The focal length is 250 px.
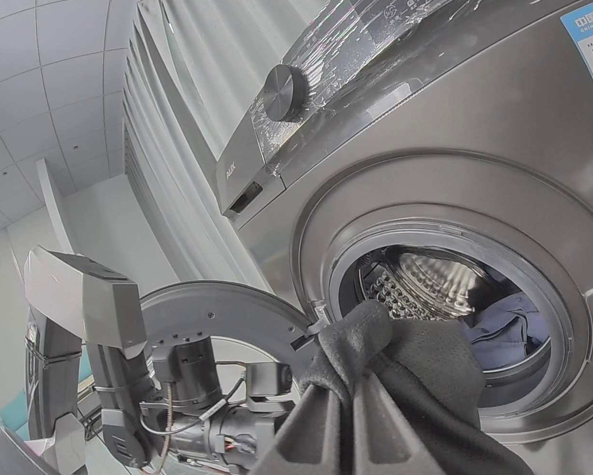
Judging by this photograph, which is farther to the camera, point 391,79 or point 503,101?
point 391,79

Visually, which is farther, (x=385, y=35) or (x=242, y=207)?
(x=242, y=207)

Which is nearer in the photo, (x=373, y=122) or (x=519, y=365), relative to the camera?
(x=373, y=122)

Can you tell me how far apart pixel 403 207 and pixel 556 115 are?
0.490 ft

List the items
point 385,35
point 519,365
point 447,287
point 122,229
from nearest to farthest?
1. point 385,35
2. point 519,365
3. point 447,287
4. point 122,229

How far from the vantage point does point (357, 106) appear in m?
0.193

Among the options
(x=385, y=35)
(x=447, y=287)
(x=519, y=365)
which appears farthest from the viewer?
(x=447, y=287)

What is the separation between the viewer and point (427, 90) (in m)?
0.147

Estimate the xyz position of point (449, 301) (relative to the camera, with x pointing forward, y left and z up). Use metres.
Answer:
(0.562, -0.395, -0.171)

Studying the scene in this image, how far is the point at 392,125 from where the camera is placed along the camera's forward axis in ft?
0.592

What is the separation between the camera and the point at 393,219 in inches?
9.25

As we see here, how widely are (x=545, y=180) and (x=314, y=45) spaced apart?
22.2 centimetres

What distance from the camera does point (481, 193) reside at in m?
0.159

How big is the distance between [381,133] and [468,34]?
10.2 centimetres

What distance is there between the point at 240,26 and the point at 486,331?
4.535ft

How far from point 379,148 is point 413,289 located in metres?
0.527

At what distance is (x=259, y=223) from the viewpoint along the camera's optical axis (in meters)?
0.404

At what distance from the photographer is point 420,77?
0.145m

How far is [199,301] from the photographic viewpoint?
0.376 metres

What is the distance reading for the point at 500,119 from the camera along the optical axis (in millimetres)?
120

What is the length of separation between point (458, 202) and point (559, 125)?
98 mm

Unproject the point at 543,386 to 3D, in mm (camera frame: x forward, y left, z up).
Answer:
(162, -260, -168)

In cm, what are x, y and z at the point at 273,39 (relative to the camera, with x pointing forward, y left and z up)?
(83.9, 12.0, 78.3)
